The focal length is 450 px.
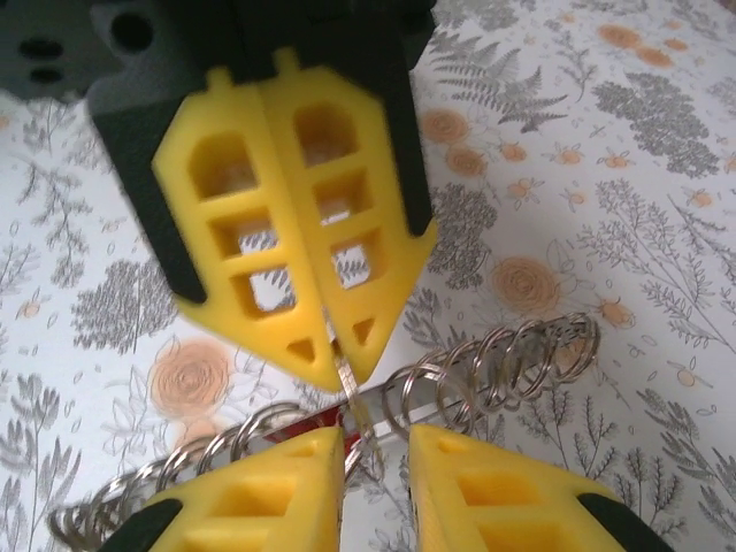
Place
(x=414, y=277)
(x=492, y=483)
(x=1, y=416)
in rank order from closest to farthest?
1. (x=492, y=483)
2. (x=414, y=277)
3. (x=1, y=416)

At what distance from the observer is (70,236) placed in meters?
0.271

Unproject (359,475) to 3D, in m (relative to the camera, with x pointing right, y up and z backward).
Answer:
(-0.006, -0.092, -0.206)

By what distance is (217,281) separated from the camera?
83 millimetres

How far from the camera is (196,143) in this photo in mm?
74

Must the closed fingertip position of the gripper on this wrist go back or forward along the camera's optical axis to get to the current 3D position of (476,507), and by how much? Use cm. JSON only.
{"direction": "back", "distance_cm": 3.2}

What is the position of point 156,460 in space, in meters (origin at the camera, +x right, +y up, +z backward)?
(-0.099, -0.085, -0.205)

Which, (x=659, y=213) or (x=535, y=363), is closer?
(x=535, y=363)

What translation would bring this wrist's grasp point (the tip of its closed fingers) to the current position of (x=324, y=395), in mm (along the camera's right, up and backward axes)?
(-25, -25, -135)

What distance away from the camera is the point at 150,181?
7.5 centimetres

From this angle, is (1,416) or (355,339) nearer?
(355,339)

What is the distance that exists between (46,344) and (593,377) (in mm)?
291

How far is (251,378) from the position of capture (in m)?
0.230

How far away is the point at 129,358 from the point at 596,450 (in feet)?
0.792

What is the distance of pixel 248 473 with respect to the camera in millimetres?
71

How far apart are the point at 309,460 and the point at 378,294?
0.113 ft

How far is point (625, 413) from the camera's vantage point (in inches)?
9.08

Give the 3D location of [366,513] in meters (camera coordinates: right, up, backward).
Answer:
(-0.002, -0.106, -0.199)

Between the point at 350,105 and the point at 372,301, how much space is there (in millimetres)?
38

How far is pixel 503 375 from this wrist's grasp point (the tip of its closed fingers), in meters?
0.147

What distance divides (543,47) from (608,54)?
6.2 centimetres

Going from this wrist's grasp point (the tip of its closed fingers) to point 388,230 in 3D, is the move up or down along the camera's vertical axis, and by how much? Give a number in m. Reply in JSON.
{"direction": "up", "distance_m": 0.044}

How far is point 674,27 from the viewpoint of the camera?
452 mm

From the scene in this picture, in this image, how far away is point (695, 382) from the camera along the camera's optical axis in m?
0.242

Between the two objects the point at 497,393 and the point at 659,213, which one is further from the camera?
the point at 659,213

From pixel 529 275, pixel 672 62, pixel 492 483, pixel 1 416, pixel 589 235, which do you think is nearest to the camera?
pixel 492 483

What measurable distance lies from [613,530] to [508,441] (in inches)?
6.95
